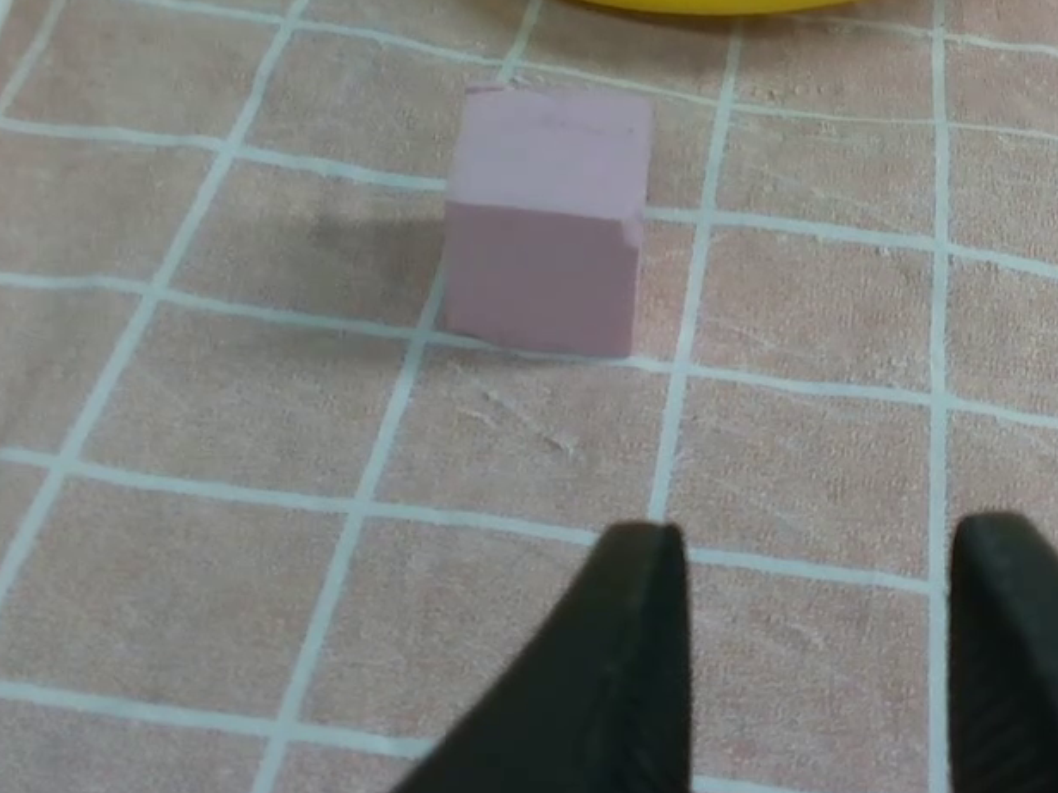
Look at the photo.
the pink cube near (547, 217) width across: 0.034 meters.
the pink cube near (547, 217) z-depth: 0.265 meters.
